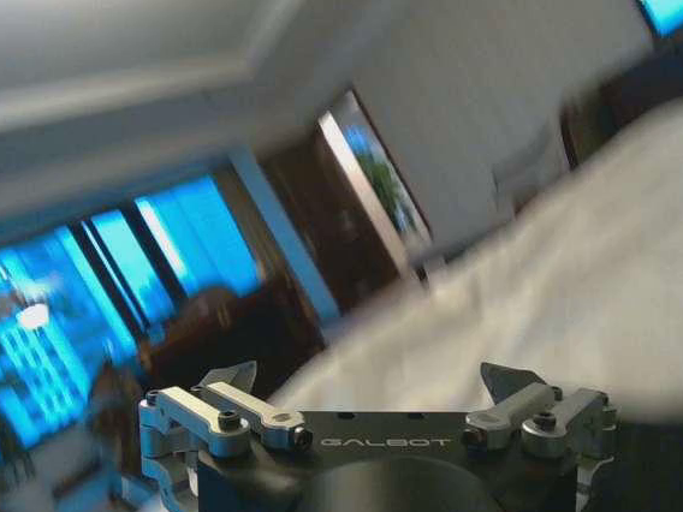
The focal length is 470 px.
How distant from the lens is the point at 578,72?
10.231ft

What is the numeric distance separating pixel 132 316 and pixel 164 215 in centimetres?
92.9

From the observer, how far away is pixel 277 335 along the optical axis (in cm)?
330.0

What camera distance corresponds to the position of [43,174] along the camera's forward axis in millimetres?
3316

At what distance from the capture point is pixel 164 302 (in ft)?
13.248

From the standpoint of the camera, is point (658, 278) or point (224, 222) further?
point (224, 222)

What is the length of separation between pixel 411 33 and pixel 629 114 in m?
1.907

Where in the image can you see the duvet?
(570, 273)

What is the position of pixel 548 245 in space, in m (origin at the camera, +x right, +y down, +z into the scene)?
(0.299, -0.014, 0.674)

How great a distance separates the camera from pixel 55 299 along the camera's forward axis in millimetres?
3636

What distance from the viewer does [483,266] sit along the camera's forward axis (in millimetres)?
690

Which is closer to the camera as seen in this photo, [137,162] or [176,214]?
[137,162]

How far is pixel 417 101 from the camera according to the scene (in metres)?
4.066

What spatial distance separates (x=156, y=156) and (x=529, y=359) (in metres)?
3.900

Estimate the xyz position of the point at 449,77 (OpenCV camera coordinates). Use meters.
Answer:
(0.866, -1.438, 3.786)

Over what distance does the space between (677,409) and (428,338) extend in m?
0.336

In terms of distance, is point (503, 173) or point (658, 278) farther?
point (503, 173)

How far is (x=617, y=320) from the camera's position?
0.350m
